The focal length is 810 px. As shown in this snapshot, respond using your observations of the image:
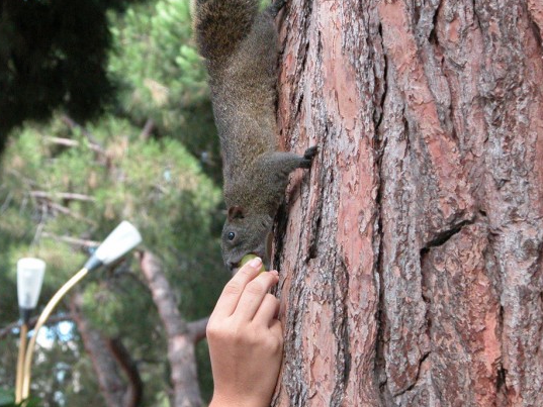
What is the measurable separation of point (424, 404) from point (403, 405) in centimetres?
3

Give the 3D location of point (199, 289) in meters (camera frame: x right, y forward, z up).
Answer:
(-0.71, 7.99, -0.85)

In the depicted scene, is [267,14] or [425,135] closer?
[425,135]

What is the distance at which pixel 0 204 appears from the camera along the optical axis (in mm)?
7961

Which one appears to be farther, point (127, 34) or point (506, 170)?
point (127, 34)

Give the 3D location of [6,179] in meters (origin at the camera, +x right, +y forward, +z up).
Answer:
(-2.53, 7.68, 0.23)

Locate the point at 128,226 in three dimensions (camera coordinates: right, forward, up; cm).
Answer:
(-86, 485, -14)

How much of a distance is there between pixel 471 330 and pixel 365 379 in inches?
6.1

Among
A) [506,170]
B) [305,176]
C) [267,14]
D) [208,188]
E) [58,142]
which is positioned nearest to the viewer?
[506,170]

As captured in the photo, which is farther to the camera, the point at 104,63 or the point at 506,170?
the point at 104,63

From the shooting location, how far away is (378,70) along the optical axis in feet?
3.27

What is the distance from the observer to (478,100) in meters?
0.89

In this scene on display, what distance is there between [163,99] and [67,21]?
334cm

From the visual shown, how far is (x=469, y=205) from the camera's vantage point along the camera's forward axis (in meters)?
0.89

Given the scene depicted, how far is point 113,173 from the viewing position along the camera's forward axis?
753 cm

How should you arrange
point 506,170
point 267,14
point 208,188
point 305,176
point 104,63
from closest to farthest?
point 506,170, point 305,176, point 267,14, point 104,63, point 208,188

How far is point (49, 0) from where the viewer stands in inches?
138

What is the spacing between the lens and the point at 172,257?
7.15 metres

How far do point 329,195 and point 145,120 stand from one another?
7.42m

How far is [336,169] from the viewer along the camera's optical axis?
1058mm

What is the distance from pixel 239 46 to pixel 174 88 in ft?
16.4

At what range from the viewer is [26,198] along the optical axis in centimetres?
777

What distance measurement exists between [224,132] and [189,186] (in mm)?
4511
